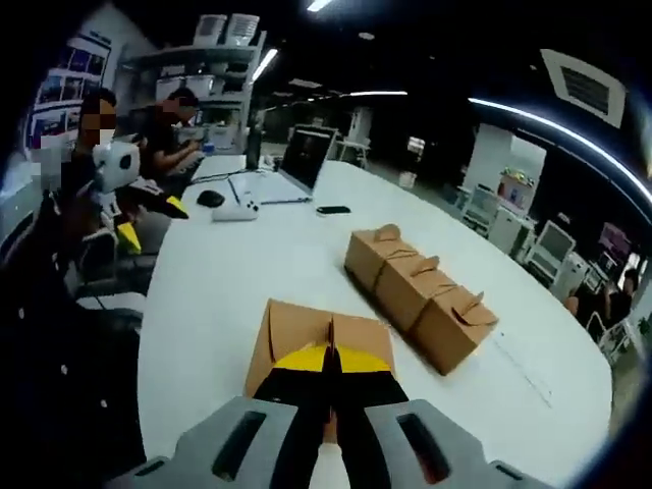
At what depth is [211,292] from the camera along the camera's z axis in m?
0.30

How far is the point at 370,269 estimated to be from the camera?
36.4 centimetres

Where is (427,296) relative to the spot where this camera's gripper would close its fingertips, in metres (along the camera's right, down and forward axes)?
(0.122, 0.015, 0.141)

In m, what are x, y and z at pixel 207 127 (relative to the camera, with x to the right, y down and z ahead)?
(-1.201, -1.153, 1.617)

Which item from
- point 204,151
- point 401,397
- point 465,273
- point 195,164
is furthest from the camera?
point 204,151

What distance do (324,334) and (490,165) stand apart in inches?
205.44

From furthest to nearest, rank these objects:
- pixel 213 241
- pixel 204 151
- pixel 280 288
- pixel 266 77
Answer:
pixel 266 77 → pixel 204 151 → pixel 213 241 → pixel 280 288

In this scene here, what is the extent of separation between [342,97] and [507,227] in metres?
5.13

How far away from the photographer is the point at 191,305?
270mm

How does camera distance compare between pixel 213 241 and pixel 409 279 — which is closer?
pixel 409 279

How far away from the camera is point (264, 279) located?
35.9 centimetres

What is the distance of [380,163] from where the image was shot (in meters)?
5.37

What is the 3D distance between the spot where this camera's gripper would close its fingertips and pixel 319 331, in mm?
18

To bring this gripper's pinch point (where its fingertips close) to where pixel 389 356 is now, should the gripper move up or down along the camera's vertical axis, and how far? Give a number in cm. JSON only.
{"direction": "down", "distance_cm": 2.0}

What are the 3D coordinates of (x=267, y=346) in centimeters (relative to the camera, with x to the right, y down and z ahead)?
(-3.8, 6.1, 11.5)

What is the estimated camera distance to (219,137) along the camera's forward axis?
173.8cm

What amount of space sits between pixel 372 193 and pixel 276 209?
53.9 centimetres

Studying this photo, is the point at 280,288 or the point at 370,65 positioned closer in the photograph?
the point at 280,288

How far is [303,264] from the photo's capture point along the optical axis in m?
0.42

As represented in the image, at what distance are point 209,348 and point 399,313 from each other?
28.0 centimetres

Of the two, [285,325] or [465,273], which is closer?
[285,325]

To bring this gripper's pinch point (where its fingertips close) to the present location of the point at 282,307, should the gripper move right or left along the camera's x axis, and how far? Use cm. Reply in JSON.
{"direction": "left", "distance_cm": 4.3}

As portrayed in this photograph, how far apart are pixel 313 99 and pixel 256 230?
5819mm

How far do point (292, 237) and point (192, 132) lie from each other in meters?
1.96

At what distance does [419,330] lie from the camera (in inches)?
11.23

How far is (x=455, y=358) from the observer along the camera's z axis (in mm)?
225

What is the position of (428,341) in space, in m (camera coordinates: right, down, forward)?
(0.144, 0.141, 0.270)
